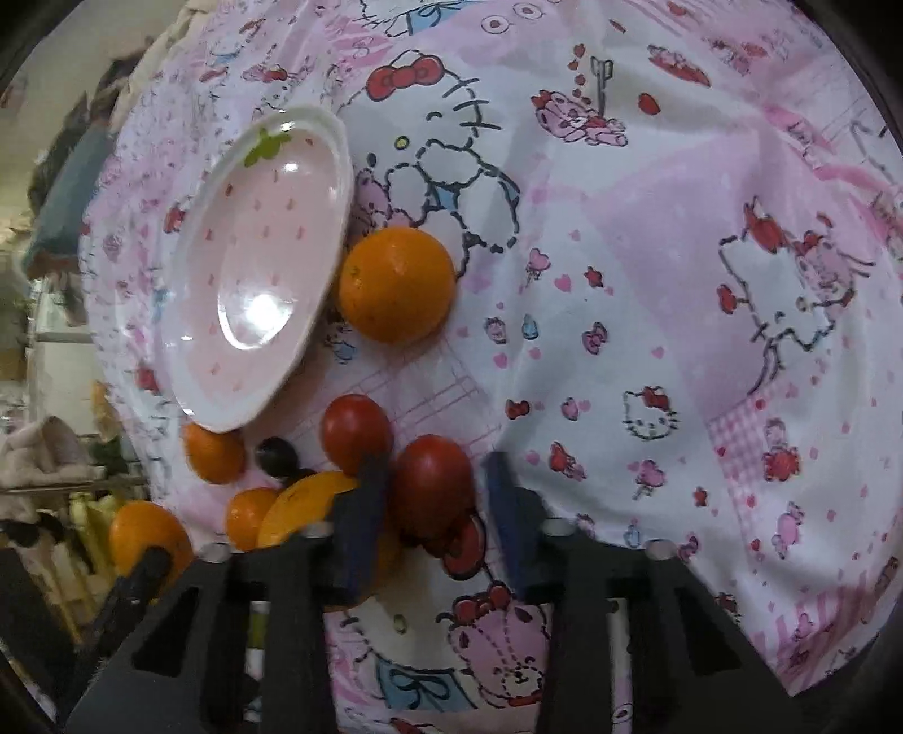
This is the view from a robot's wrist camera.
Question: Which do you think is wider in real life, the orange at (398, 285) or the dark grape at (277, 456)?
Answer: The orange

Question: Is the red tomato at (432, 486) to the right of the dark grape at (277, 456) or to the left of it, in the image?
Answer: Right

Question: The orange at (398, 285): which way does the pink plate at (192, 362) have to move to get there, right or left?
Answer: Right

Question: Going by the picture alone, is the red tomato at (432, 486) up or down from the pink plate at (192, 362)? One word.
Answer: Down

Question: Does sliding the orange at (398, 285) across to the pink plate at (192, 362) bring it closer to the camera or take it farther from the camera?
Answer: Farther

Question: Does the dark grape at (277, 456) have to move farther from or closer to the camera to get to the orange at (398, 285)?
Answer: Closer

